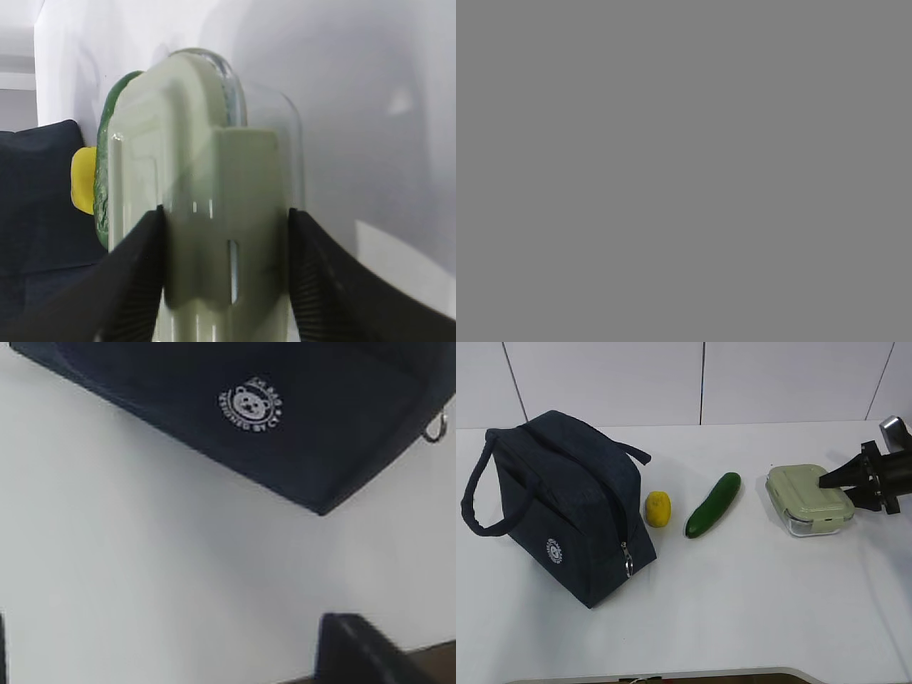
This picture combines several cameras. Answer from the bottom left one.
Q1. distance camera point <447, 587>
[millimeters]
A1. 436

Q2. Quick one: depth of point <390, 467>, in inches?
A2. 17.9

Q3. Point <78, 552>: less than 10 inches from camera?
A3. No.

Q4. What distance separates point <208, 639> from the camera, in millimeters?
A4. 407

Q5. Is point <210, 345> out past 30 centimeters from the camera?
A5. Yes.

